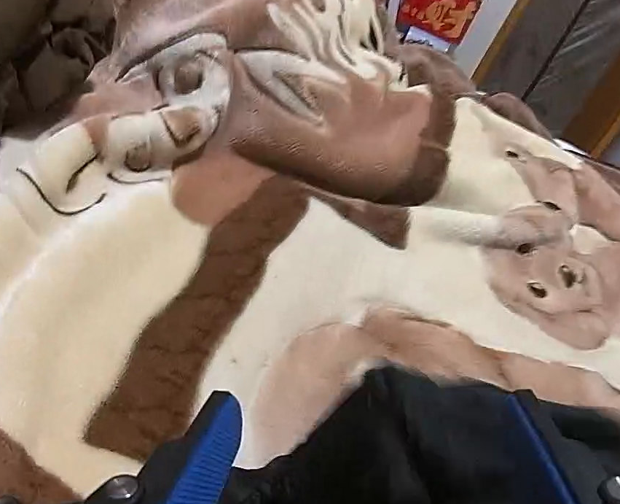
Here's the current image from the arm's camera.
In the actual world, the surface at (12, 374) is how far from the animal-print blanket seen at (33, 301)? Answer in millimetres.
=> roughly 60 millimeters
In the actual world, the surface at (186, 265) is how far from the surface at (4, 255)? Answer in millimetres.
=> roughly 161 millimeters
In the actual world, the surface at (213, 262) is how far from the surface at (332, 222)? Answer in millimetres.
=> roughly 150 millimeters
